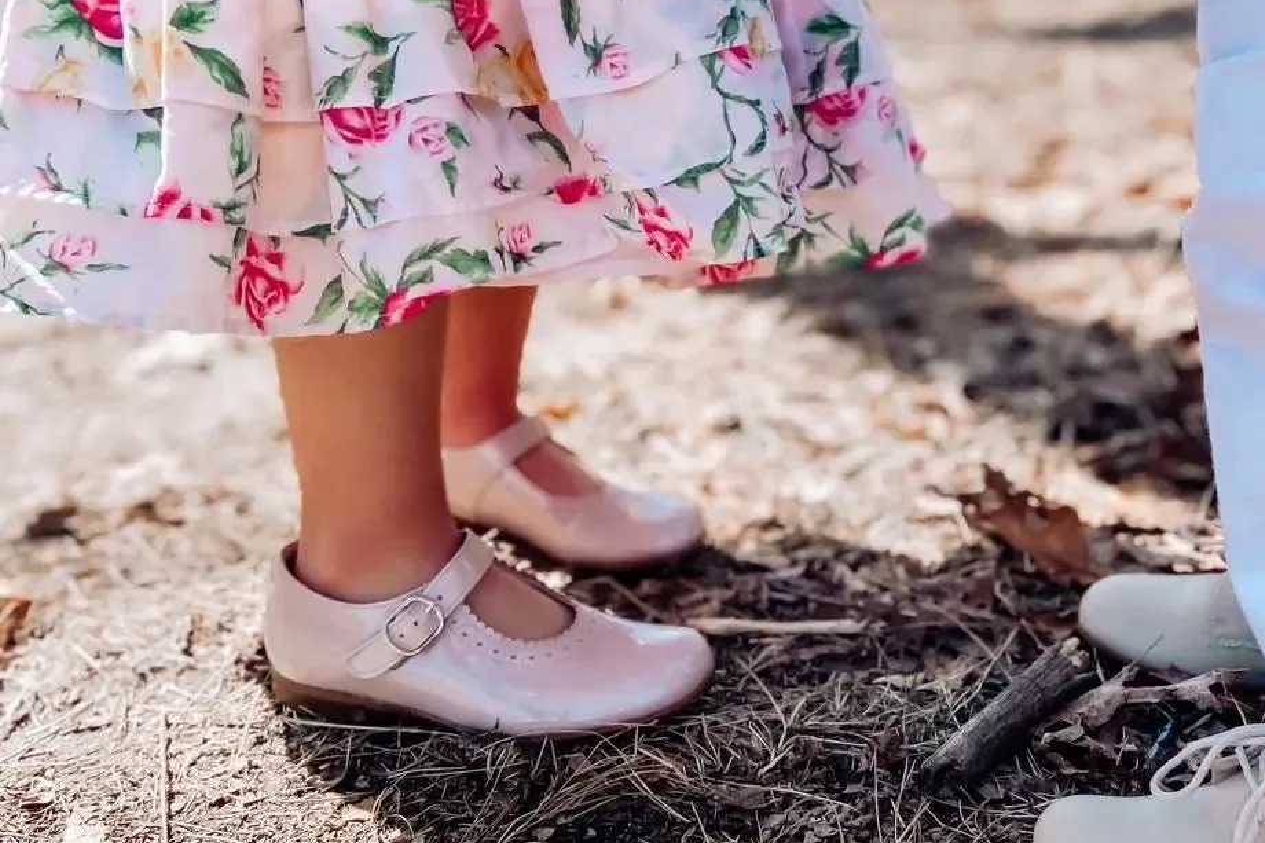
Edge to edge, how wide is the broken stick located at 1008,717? 1.8 centimeters.
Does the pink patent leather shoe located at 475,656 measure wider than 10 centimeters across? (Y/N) N.
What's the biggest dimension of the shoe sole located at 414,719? 15.3 centimeters.
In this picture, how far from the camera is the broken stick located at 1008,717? 93.9 centimeters.
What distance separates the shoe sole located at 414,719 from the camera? 96.5 centimeters.
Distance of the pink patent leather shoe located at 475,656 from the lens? 95.4 centimeters.
